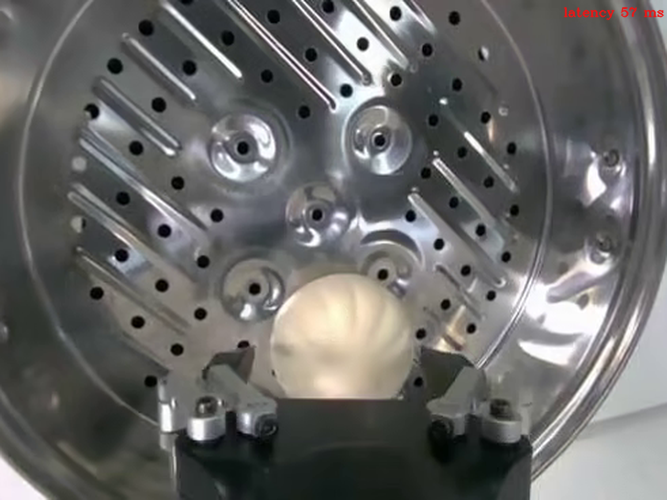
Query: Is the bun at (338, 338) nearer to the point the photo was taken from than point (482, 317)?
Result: yes
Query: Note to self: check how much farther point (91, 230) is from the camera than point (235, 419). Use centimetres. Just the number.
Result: 5.9
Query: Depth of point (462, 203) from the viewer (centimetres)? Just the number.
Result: 25.7
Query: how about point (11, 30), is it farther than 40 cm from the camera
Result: no
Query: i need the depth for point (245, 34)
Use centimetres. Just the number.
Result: 20.8
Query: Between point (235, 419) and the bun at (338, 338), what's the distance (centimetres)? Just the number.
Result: 7.6
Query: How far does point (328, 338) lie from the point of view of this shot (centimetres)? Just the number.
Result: 21.5
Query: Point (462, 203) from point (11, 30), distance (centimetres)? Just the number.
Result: 22.1
